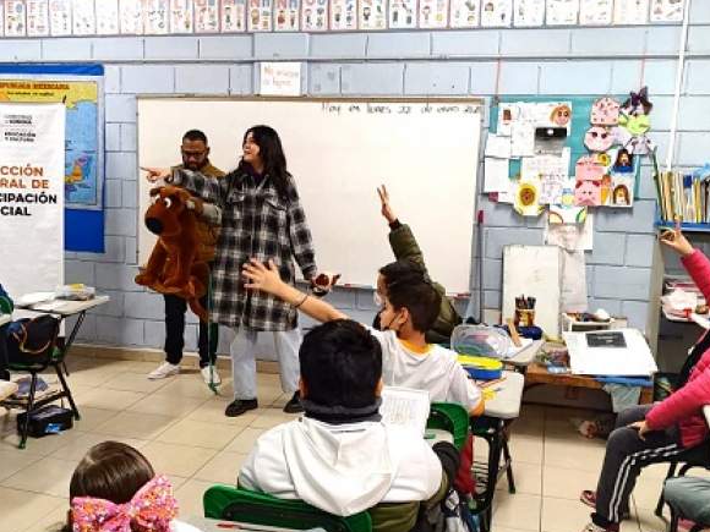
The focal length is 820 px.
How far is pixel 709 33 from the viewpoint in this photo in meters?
4.63

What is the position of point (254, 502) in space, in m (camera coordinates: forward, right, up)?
(1.85, -0.23, -0.54)

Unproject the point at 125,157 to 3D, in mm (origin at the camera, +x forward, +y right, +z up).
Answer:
(5542, -1573, 748)

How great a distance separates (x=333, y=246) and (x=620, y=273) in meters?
1.69

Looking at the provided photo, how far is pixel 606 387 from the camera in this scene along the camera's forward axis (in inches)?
172

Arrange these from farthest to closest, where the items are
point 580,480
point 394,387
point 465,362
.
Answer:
1. point 580,480
2. point 465,362
3. point 394,387

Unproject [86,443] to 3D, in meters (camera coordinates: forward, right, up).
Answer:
(4.14, -1.39, -0.92)

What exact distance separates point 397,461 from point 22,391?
10.8ft

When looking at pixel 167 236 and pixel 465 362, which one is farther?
pixel 167 236

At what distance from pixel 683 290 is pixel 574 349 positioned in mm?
761

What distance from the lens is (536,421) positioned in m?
4.82

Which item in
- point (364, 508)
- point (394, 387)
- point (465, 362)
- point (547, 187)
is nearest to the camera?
point (364, 508)

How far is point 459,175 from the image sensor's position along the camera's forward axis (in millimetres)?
4980

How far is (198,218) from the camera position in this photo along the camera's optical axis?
497 cm

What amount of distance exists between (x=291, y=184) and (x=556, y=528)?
2285mm

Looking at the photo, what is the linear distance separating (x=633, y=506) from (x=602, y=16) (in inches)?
103

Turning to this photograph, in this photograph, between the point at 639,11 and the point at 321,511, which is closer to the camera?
the point at 321,511

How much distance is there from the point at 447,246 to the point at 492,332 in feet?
3.83

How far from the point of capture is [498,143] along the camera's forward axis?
493 cm

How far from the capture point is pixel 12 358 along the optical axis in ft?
13.5

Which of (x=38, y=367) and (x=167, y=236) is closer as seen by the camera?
(x=38, y=367)

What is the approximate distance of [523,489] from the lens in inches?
151

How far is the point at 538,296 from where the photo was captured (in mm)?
4928
